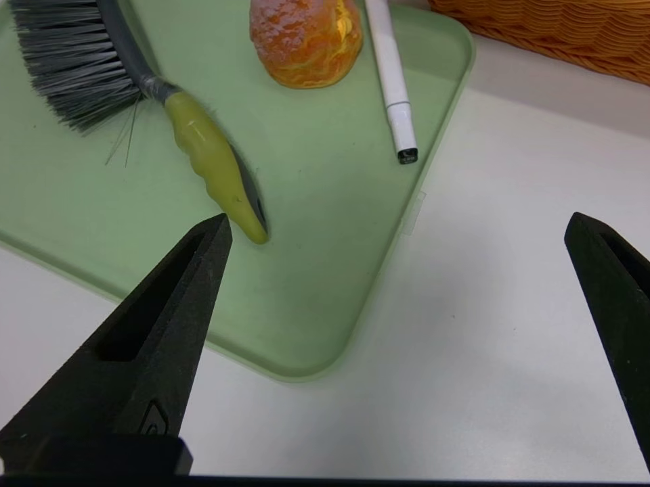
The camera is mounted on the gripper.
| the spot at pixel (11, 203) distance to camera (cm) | 32.8 |
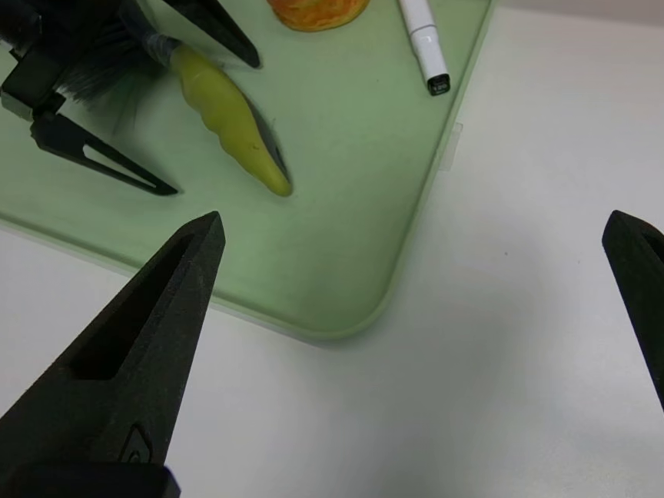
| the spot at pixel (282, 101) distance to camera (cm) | 31.1 |
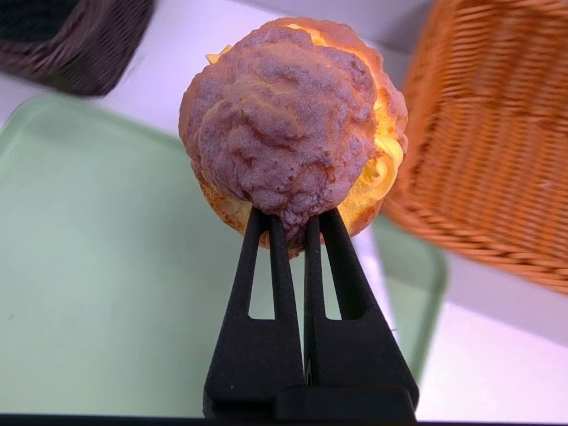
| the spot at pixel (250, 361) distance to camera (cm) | 6.1 |
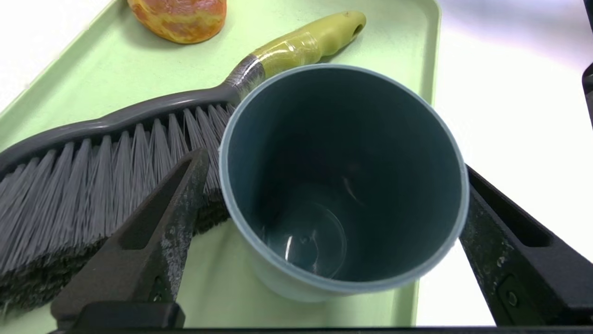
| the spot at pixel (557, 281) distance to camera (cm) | 6.5 |
